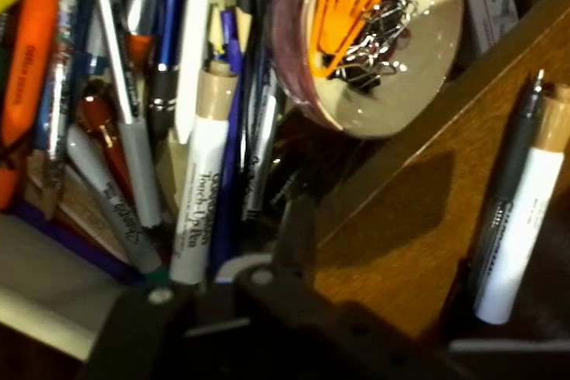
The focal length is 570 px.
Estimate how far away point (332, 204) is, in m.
0.22
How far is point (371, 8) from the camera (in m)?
0.26
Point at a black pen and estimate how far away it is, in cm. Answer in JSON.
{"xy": [512, 157], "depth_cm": 24.2}
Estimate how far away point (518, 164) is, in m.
0.24
